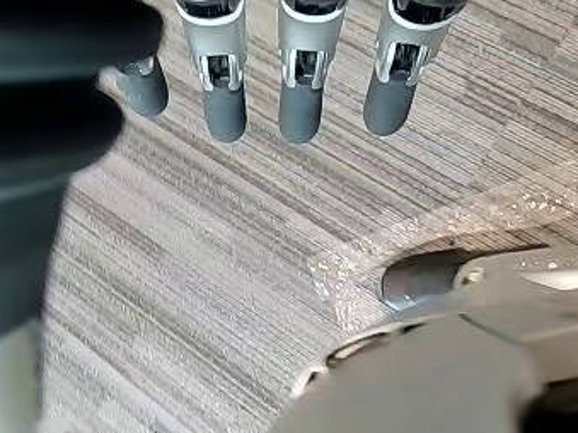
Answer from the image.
Query: Give the depth of pixel (x=103, y=263) relative to the camera.
(1) 674 millimetres (2) 331 millimetres
Result: 1
Query: Estimate the distance between the camera and pixel (x=26, y=411).
(1) 88 millimetres (2) 53 millimetres
Result: 1
Query: So how far away from us is pixel (x=84, y=421) in this picture?
(1) 450 millimetres (2) 669 millimetres (3) 995 millimetres (4) 303 millimetres
Result: 2
Query: Tell me the distance between the camera and pixel (x=86, y=145).
(1) 25 millimetres (2) 39 millimetres (3) 61 millimetres
Result: 3
Query: Could you estimate how far pixel (x=156, y=219) is from the camera?
(1) 143 millimetres (2) 306 millimetres (3) 1412 millimetres (4) 658 millimetres
Result: 4
